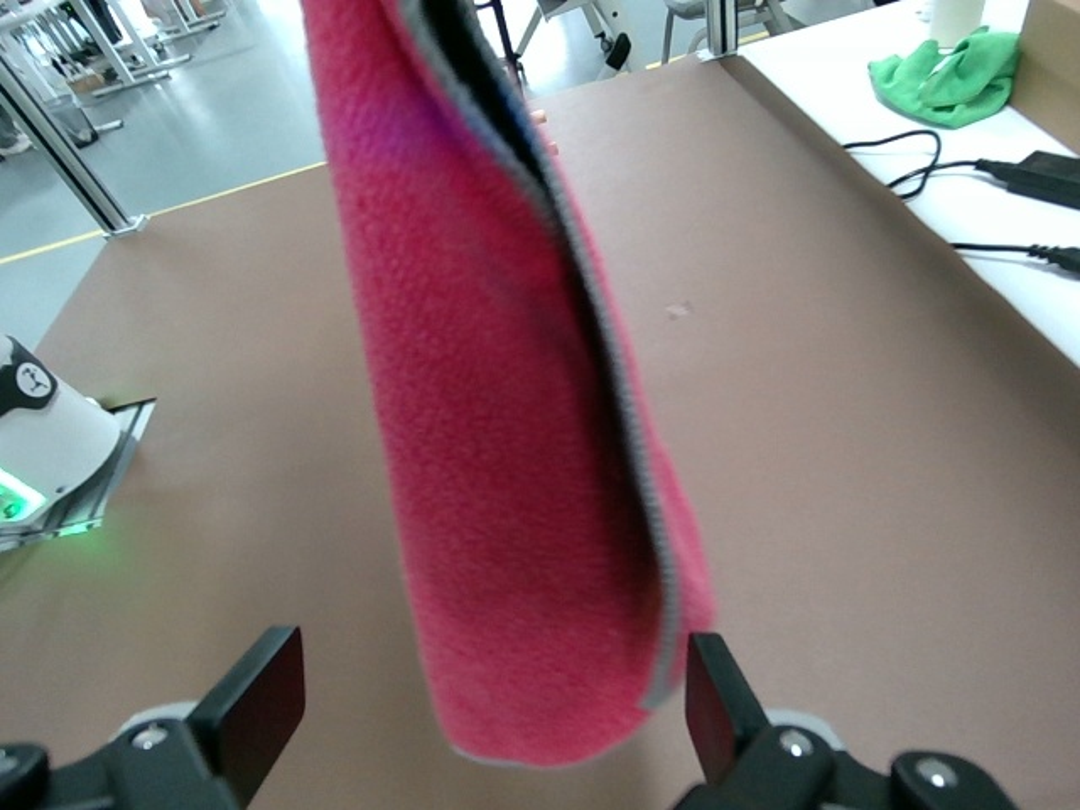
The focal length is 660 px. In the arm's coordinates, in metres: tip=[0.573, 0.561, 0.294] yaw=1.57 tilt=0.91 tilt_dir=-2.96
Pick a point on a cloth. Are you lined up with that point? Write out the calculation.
Cloth: at (507, 421)
Where the gripper would land, going straight down: (547, 717)
Gap right in the image: about 0.011 m (measured parallel to the ground, though from here the point appears left of the landing spot)
Gap up in the image: about 0.040 m
Image right, in the arm's axes = (cos(yaw), sin(yaw)) = (cos(1.57), sin(1.57)) = (0.001, 1.000)
Image up, in the arm's axes = (-sin(yaw), cos(yaw)) = (-1.000, 0.001)
Move = gap right * image right + gap up * image up = 0.011 * (0.001, 1.000) + 0.040 * (-1.000, 0.001) = (-0.040, 0.011) m
New position = tip + move = (0.573, 0.561) + (-0.040, 0.011) = (0.533, 0.572) m
Length of the move = sqrt((-0.040)^2 + 0.011^2) = 0.041 m
Lined up (within 0.02 m)? 0.041 >= 0.02, so no
